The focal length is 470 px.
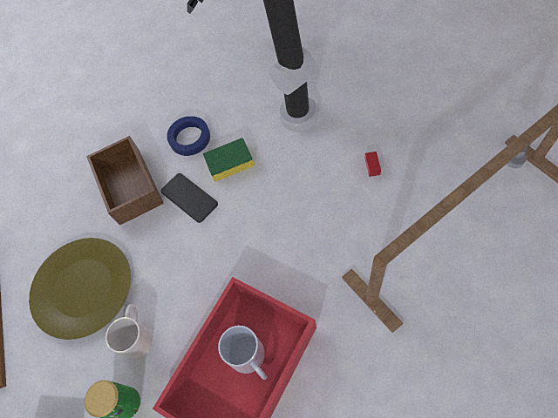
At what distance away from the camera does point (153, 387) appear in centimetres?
100.8

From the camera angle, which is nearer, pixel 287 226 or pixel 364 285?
pixel 364 285

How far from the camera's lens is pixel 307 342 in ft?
3.25

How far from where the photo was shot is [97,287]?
3.675ft

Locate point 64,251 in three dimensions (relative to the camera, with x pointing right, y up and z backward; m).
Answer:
(-0.528, -0.104, -1.163)

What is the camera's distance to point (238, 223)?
115.9cm

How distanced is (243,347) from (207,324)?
100 millimetres

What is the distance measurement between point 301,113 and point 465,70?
47.4 cm

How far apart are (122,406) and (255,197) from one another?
0.55 meters

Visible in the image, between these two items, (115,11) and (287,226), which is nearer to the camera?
(287,226)

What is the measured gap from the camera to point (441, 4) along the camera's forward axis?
1409 mm

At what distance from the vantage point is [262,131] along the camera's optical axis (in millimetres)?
1274

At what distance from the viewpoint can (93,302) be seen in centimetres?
110.4

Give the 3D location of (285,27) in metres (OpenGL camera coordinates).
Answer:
(0.014, 0.379, -0.988)

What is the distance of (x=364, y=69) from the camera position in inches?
52.42

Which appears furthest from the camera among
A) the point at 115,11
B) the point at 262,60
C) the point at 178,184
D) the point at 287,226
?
the point at 115,11

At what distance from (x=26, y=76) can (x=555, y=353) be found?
5.239 ft

